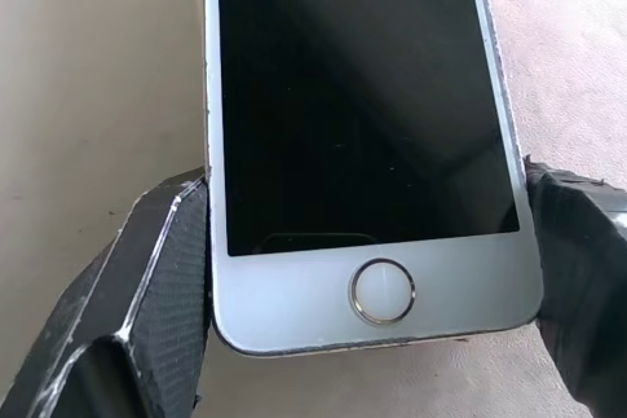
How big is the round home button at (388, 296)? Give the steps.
Physical size ≈ 1.0 cm
Edge pixels: (360, 268), (405, 314)
Size in the image = √((405 - 360)² + (314 - 268)²) = 64 px
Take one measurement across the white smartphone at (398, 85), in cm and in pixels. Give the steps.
Physical size ≈ 5.7 cm
Edge pixels: (207, 93), (502, 82)
Size in the image = √((502 - 207)² + (93 - 82)²) = 295 px
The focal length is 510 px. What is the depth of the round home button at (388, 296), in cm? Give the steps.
Distance from the camera = focal length × physical size / size in the image = 510 × 1.0 / 64 = 8.0 cm
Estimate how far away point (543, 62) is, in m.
0.12
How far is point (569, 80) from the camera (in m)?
0.12
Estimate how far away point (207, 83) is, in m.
0.09
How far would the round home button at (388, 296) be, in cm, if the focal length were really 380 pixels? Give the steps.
Distance from the camera = focal length × physical size / size in the image = 380 × 1.0 / 64 = 5.9 cm
